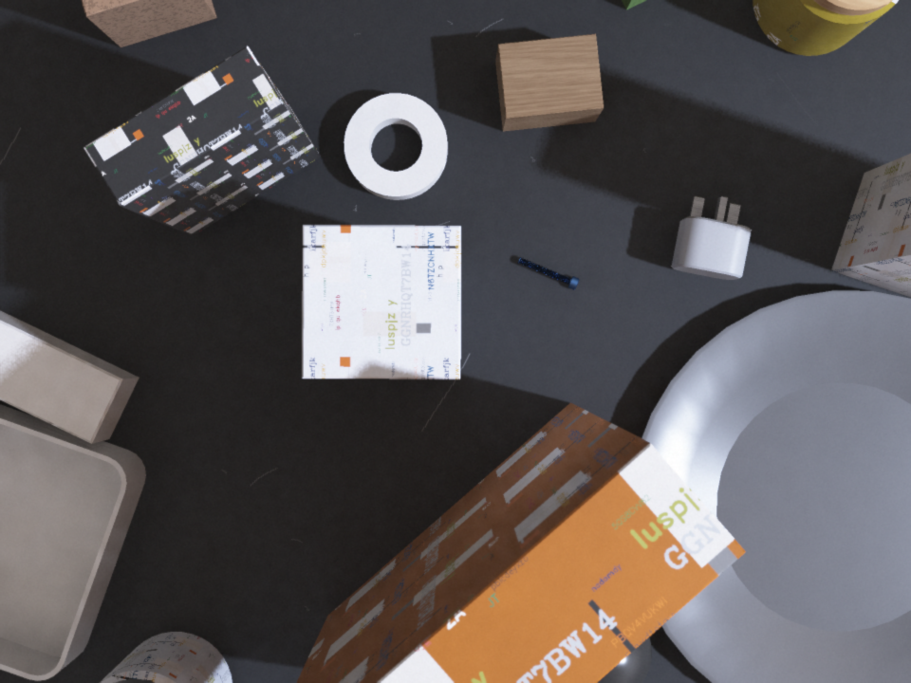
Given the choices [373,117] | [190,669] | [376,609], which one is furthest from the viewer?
[373,117]

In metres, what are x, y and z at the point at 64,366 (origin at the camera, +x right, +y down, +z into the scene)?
(-0.227, 0.015, 0.715)

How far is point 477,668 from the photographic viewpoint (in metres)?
0.445

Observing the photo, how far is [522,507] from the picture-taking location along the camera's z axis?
1.772ft

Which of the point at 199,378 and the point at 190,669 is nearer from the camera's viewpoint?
the point at 190,669

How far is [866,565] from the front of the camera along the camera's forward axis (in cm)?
75.1

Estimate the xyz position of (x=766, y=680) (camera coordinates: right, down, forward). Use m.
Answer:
(0.186, 0.203, 0.738)

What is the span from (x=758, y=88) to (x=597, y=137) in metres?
0.103

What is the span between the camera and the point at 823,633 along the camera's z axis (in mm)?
750

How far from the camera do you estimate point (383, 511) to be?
75.5 centimetres

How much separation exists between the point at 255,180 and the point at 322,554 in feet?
0.753

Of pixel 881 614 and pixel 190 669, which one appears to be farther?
pixel 881 614

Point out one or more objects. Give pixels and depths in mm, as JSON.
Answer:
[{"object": "plug", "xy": [712, 242], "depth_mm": 717}]

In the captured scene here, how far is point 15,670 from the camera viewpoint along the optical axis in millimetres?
710

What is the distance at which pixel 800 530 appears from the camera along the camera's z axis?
751 millimetres

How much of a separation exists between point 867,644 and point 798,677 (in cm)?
4.8

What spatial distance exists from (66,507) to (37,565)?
40 millimetres

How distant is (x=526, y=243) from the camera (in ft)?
2.477
